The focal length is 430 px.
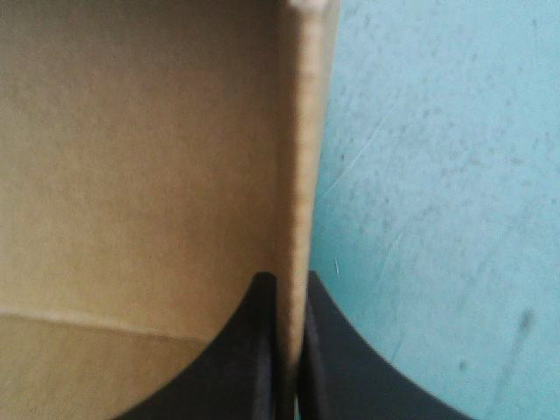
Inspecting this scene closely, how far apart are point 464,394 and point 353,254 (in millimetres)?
86

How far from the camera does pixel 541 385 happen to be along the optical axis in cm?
21.3

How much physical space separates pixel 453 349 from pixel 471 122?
0.114m

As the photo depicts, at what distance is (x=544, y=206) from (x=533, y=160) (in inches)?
0.92

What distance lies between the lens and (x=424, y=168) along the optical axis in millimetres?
222

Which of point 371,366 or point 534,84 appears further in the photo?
point 534,84

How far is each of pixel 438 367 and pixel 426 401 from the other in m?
0.173

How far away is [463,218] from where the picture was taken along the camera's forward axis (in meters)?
0.220

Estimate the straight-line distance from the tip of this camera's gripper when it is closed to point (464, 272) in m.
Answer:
0.133

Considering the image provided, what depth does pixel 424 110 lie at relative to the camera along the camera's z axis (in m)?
0.223

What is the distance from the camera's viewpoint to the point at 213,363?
7.6cm

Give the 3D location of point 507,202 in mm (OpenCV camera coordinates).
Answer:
(114, 7, 219)

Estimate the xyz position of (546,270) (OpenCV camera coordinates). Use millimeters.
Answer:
(132, 40, 216)

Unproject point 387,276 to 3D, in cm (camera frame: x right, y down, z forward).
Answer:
(5.5, 4.4, 22.1)

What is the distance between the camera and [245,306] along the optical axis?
0.097 m

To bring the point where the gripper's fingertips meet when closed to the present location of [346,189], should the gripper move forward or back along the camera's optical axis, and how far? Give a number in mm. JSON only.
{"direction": "forward", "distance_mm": 102}

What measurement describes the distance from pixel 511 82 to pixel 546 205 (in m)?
0.064

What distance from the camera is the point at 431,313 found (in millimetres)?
218

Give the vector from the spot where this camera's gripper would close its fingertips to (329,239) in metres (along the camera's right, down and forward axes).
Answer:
(0.025, -0.006, 0.101)

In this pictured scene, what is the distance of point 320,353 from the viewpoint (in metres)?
0.079

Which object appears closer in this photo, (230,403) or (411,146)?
(230,403)

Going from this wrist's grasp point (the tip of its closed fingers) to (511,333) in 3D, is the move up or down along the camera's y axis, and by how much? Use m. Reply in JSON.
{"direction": "down", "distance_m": 0.039}

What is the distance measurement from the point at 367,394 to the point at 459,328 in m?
0.174

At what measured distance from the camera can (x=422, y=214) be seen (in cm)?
22.1

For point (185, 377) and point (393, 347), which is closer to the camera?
point (185, 377)
